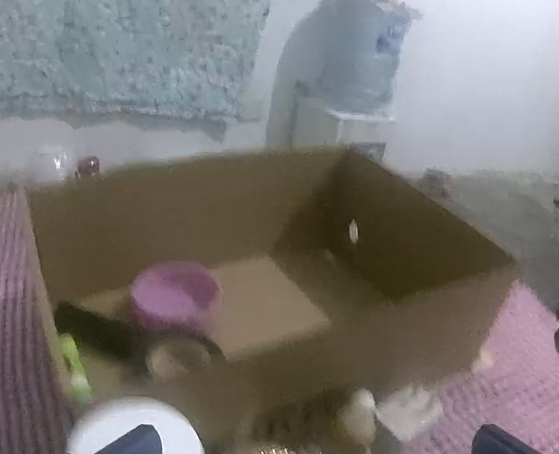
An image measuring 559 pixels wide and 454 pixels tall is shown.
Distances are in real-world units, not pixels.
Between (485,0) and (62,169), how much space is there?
182.4 centimetres

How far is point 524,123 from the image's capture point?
7.589 feet

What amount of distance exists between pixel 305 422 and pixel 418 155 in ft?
6.443

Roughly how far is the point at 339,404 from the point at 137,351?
0.537ft

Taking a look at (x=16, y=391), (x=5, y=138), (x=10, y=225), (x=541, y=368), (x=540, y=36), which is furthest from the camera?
(x=540, y=36)

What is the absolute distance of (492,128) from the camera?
7.300ft

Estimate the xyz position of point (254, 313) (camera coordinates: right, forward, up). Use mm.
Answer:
(-23, 437, -79)

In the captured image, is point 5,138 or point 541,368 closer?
point 541,368

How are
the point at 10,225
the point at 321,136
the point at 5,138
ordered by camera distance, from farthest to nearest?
the point at 321,136
the point at 5,138
the point at 10,225

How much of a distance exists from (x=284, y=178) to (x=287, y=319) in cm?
13.6

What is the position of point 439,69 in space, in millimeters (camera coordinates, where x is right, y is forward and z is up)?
(667, 1920, 705)

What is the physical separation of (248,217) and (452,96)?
6.039 ft

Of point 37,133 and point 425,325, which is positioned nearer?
point 425,325

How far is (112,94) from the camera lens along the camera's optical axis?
57.22 inches

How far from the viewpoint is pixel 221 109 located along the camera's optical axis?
1.658m

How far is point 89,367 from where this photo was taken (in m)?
0.348

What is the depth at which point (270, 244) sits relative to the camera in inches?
19.58

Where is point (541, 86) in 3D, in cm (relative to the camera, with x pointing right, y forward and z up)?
(136.9, 223.4, 82.0)

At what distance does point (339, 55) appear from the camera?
1.619 m

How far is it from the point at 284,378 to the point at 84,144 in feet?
4.757

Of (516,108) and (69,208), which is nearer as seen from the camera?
(69,208)

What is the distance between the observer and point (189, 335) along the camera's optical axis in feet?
1.200

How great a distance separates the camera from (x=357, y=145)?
1.666 m
